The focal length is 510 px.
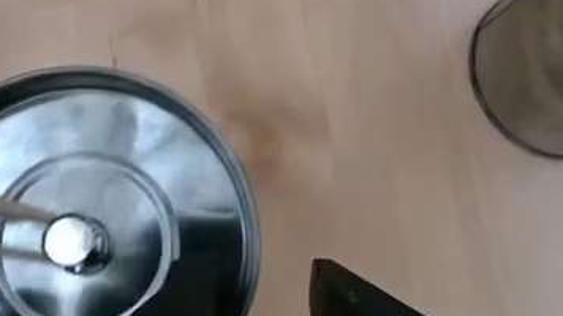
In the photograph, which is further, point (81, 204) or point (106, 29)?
point (106, 29)

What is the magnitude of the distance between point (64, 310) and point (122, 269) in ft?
0.050

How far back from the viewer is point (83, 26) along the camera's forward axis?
198 mm

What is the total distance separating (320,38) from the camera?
0.218 metres

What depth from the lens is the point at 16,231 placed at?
0.103 metres

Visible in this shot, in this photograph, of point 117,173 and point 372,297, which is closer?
point 372,297

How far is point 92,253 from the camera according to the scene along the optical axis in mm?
99

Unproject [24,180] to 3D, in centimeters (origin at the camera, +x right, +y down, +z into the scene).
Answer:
(-5.6, 0.5, 10.5)

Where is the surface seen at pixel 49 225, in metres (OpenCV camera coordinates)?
(-0.046, 0.013, 0.097)

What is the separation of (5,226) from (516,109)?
0.615 ft

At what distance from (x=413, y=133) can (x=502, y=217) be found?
4.9 centimetres

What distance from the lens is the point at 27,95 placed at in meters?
0.107

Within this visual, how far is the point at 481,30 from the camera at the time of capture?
0.228 metres

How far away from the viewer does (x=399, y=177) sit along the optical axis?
0.696 feet

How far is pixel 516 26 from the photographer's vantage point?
0.203 m

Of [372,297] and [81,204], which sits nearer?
[372,297]

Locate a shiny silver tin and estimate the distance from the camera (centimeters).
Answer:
(67, 242), 9.7 centimeters

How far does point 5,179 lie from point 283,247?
11.4 cm
